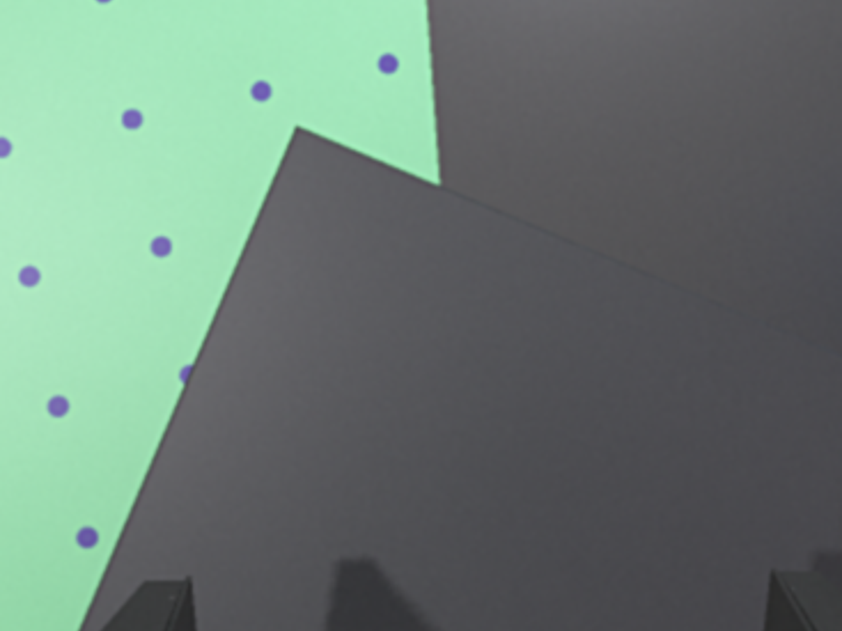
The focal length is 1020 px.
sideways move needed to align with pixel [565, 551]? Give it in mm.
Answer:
23 millimetres to the right.
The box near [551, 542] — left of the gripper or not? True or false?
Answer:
false
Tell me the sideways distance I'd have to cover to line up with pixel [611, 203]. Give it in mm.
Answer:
Looks like 47 millimetres to the right.
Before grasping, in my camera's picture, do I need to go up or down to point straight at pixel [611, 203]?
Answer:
In the picture, up.
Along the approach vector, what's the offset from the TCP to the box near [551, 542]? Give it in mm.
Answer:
Around 54 millimetres forward.
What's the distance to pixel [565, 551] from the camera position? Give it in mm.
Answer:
Somewhere near 228 millimetres.
